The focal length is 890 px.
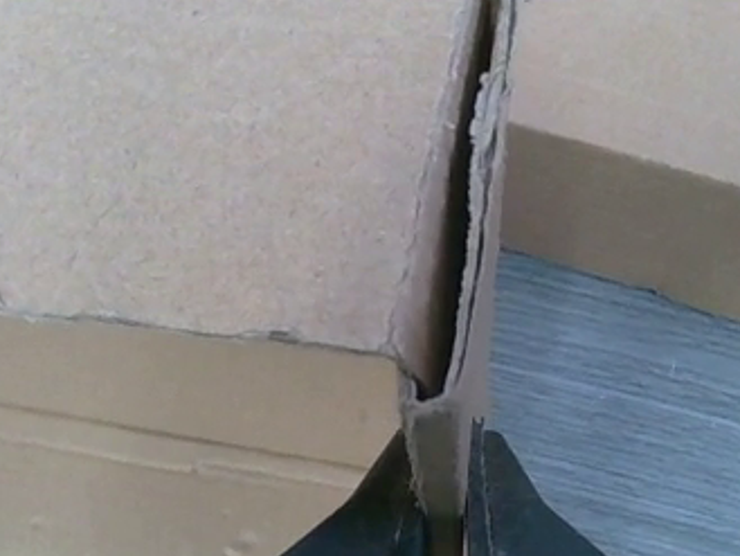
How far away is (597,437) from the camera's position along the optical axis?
0.257 m

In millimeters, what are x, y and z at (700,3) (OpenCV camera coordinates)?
(88, -73, 231)

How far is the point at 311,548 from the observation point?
3.62 inches

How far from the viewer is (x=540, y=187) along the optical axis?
0.805ft

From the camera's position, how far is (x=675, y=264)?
25.0 cm

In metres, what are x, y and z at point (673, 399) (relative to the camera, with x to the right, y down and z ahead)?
(0.092, 0.037, 0.258)

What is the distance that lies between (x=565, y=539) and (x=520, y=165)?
162 mm

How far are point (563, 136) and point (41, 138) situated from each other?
14.1 cm

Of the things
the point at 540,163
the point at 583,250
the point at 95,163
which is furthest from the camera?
the point at 583,250

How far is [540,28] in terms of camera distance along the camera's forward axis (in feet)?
0.775

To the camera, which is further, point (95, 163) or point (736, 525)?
point (736, 525)

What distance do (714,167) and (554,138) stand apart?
0.041 m

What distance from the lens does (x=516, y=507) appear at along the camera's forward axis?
10.2cm

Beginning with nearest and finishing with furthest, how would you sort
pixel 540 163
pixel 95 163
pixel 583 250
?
1. pixel 95 163
2. pixel 540 163
3. pixel 583 250

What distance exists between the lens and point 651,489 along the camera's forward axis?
250mm

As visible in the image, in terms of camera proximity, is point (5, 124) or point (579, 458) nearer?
point (5, 124)

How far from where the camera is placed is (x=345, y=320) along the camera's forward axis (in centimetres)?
9.7

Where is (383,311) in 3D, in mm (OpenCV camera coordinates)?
(2, 4, 97)

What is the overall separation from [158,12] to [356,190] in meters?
0.042

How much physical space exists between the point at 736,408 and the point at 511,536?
0.615 ft

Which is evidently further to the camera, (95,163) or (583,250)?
(583,250)

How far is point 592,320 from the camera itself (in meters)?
0.270
